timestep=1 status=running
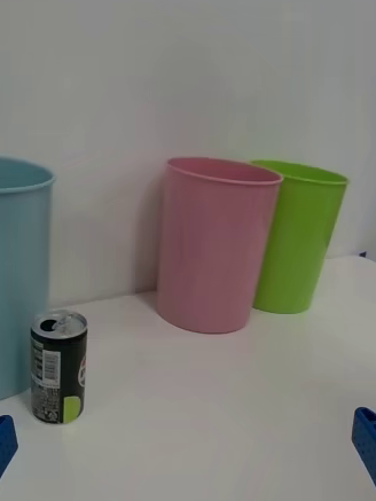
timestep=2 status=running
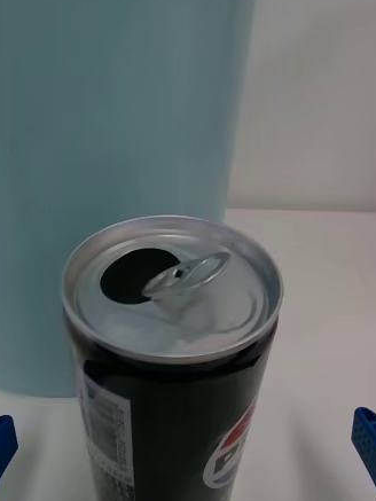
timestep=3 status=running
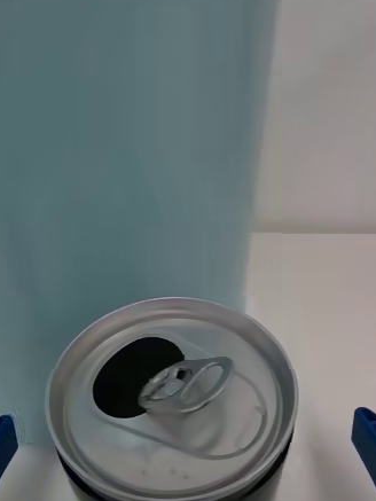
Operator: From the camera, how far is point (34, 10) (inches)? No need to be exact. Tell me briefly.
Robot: About 4 inches from the camera.
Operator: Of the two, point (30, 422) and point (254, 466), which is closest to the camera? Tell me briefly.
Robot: Closer: point (254, 466)
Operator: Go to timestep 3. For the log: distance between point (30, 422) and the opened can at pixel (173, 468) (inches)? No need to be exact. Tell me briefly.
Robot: Straight line: 5 inches.
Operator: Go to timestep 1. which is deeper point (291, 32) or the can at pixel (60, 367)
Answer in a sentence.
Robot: Point (291, 32), it's more distant.
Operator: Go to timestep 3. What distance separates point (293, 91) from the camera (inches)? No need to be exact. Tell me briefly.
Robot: 11 inches from the camera.
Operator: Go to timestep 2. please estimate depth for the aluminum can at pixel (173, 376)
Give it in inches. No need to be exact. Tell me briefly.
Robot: Roughly 4 inches from the viewpoint.
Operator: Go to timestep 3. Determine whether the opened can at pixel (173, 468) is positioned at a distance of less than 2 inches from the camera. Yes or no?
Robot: no
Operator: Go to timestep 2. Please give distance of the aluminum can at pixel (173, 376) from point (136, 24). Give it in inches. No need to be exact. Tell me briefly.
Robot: About 3 inches.
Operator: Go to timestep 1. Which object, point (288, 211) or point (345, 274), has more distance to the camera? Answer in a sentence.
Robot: The farther one is point (345, 274).
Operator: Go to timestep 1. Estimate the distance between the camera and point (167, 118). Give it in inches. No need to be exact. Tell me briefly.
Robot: Looks like 26 inches.
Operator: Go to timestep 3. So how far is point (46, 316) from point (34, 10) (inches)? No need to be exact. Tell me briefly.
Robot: Roughly 3 inches in a straight line.
